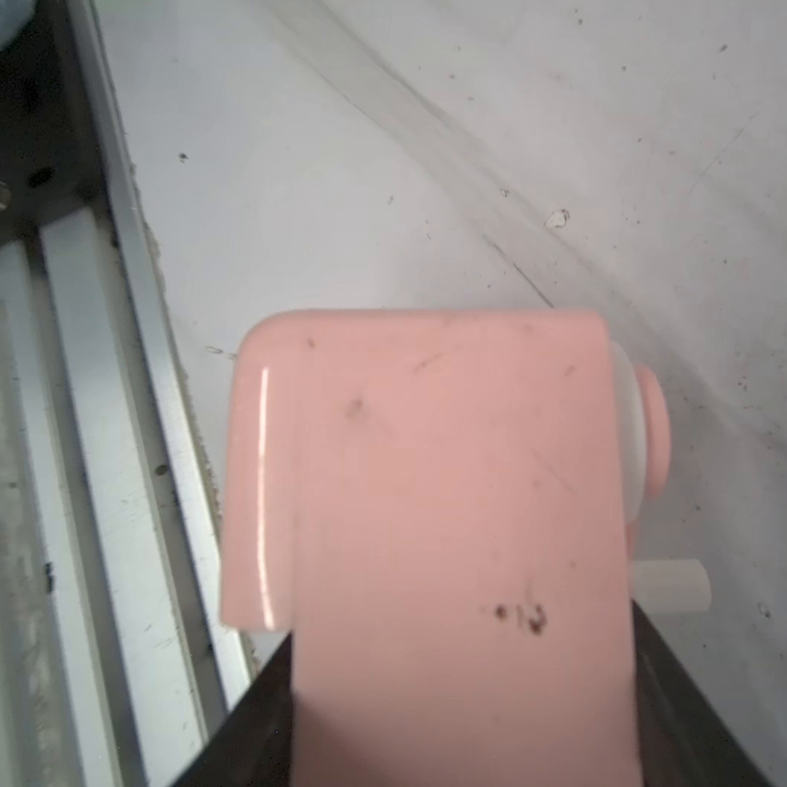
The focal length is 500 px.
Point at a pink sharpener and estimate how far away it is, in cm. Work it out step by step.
Position in the image: (431, 455)
Edge pixels: (221, 552), (629, 552)
Apparent size = 629 − 221 = 408 px
Actual size ≈ 6.4 cm
Depth = focal length × actual size / apparent size = 500 × 6.4 / 408 = 7.8 cm
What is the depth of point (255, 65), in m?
0.191
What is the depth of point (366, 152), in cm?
17.8
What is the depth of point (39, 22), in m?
0.194
